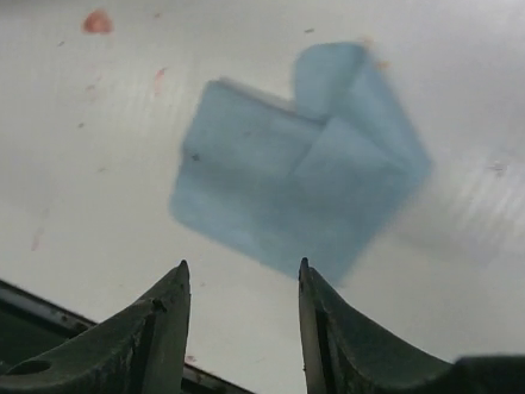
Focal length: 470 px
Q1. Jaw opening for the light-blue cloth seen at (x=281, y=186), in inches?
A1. 3.7 in wide.

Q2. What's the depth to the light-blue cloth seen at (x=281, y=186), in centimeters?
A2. It's about 20.4 cm away.

